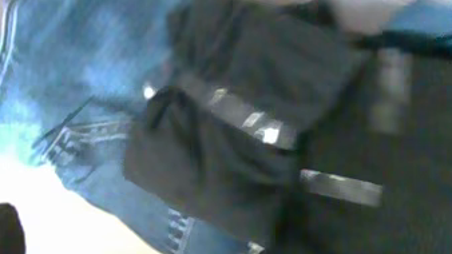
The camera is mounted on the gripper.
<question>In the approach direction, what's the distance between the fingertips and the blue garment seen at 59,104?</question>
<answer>20.9 cm.</answer>
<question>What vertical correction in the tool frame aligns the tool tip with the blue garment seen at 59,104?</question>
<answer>Down: 8.7 cm.</answer>
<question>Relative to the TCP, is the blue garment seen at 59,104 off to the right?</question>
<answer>No.</answer>
